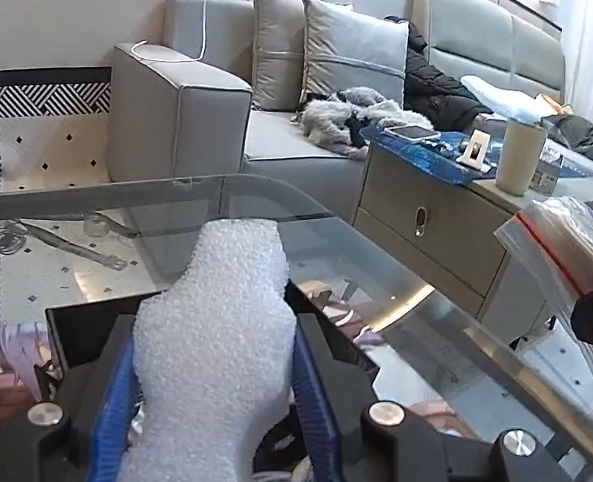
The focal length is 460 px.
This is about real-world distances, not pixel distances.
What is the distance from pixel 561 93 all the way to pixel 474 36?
1.419 metres

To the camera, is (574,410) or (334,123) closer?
(574,410)

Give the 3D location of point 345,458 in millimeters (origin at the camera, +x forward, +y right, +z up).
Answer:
(76, 10, -39)

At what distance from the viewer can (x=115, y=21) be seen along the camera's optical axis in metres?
1.418

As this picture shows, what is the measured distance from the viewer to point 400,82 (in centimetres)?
161.1

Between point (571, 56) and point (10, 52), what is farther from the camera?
point (571, 56)

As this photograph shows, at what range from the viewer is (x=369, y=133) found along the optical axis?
3.306 ft

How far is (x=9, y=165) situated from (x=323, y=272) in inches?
57.82

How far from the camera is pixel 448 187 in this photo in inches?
34.16

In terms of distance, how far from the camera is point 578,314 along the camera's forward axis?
0.145 meters

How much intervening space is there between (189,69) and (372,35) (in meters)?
0.749

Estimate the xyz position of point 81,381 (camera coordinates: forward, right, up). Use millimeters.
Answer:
(87, -45, -31)

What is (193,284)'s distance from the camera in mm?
117

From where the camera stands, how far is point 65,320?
25.8 cm

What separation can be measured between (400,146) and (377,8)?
138.2cm

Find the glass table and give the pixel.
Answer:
(41, 205)

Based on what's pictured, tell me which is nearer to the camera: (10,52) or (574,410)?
(574,410)

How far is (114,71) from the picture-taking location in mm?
1419
